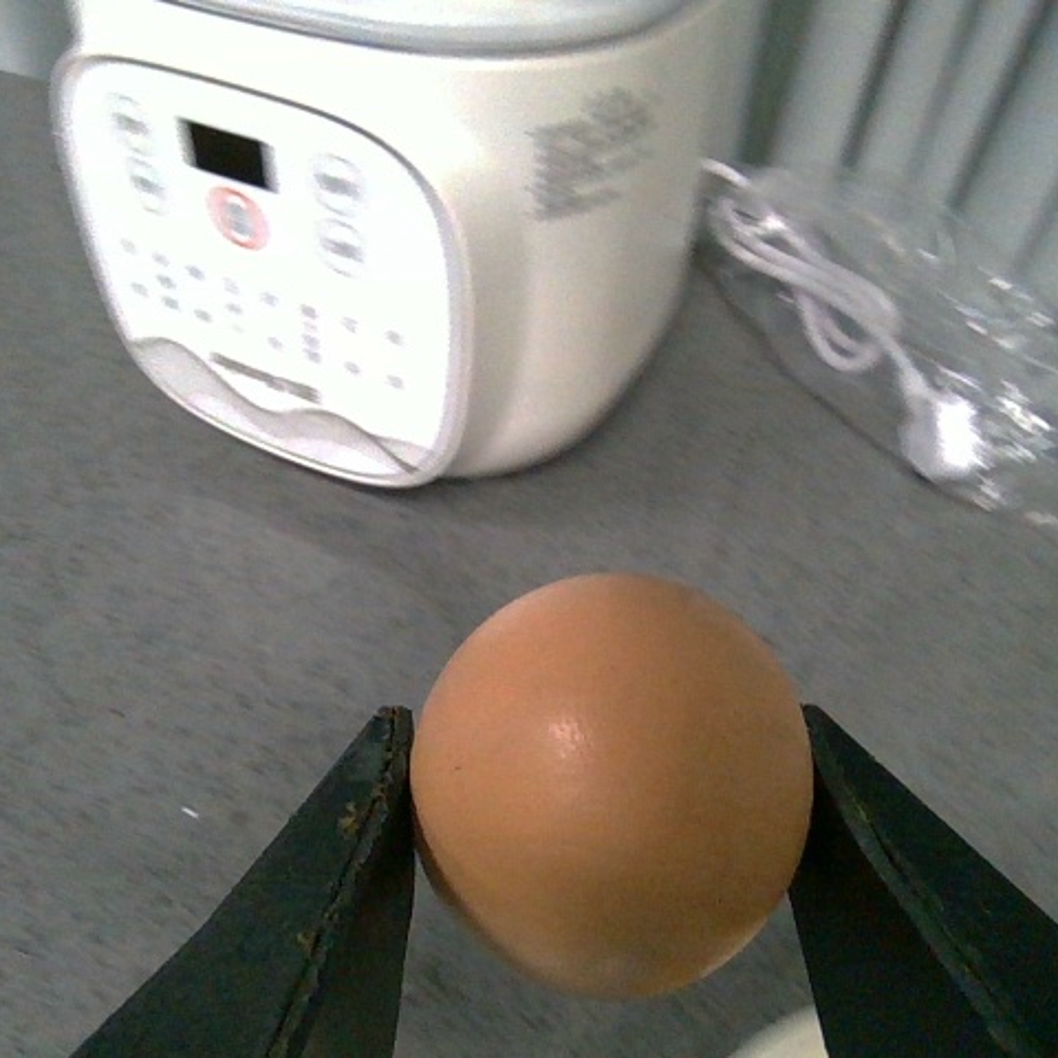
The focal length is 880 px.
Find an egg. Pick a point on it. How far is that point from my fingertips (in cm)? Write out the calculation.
Where the fingertips would meet: pixel (575, 737), depth ≈ 10.0 cm
Egg: pixel (616, 765), depth ≈ 7.6 cm
Ahead = object depth - fingertip depth = 7.6 - 10.0 = -2.4 cm
Right of the fingertips ≈ 0.2 cm
Down from the fingertips ≈ -0.3 cm
Total distance = sqrt(ahead^2 + right^2 + down^2) = sqrt((-2.4)^2 + 0.2^2 + (-0.3)^2) = 2.4 cm
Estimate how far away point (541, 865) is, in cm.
7.7
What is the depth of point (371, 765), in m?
0.086
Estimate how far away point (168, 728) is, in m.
0.272
